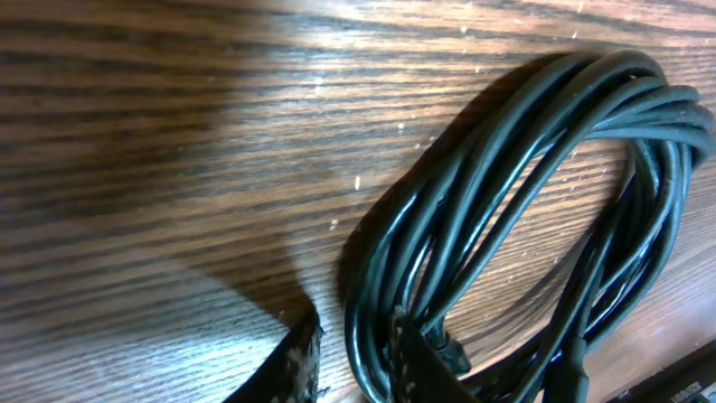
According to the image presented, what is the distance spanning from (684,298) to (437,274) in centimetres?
26.3

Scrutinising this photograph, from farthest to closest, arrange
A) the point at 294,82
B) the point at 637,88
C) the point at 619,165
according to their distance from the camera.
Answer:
the point at 619,165 > the point at 637,88 > the point at 294,82

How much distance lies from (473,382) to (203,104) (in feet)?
0.511

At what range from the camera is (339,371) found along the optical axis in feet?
0.375

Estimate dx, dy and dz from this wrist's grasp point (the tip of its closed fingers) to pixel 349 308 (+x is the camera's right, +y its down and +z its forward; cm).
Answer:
(-0.1, -0.6, -0.2)

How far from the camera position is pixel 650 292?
0.210m

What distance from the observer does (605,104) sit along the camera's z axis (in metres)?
0.082

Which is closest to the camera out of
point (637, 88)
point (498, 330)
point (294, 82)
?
point (294, 82)

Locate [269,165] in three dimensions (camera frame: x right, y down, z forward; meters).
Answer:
(-0.017, -0.007, 0.067)

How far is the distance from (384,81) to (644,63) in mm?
68

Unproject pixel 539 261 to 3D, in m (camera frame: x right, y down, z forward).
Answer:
(0.065, 0.021, 0.131)

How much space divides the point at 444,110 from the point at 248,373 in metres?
0.083

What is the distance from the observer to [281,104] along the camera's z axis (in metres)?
0.062

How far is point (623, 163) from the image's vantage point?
0.120 metres

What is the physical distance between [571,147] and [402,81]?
44 millimetres

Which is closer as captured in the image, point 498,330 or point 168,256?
point 168,256

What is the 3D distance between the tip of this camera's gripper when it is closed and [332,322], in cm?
0.8

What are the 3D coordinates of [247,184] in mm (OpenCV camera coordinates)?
(-21, -3, 67)

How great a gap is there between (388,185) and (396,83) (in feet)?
0.074

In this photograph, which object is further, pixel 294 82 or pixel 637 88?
pixel 637 88

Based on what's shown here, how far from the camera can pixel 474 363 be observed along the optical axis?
0.155 m

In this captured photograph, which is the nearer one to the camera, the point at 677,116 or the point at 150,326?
the point at 150,326

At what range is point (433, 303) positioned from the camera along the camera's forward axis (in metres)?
0.098

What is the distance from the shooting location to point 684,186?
0.402 ft

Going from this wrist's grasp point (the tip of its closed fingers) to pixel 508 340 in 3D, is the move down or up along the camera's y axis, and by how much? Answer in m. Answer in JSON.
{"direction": "down", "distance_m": 0.027}

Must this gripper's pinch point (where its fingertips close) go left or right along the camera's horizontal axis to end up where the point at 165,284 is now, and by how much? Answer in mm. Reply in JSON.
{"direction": "left", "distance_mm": 37}

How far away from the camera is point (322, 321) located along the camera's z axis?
98 millimetres
